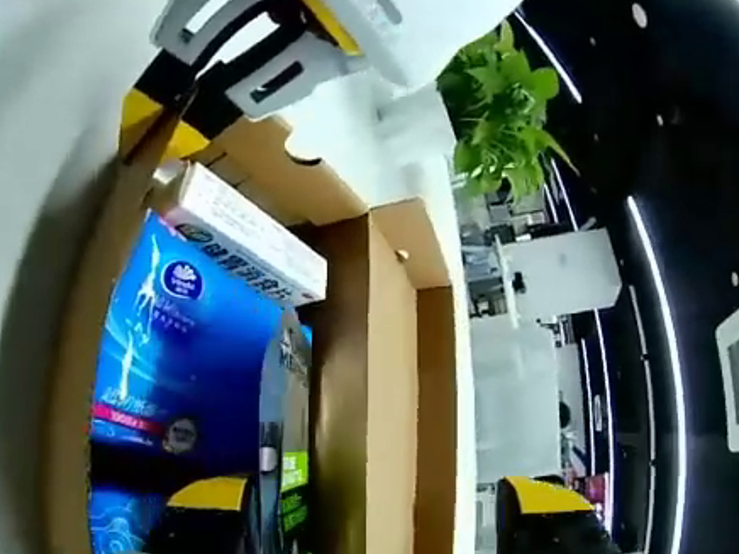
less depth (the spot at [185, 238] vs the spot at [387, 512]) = spot at [185, 238]
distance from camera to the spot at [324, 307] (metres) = 0.233
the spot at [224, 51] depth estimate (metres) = 0.278
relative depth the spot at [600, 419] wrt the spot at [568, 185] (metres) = -0.998
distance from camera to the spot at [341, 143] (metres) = 0.464
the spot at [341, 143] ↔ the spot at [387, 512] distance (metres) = 0.433
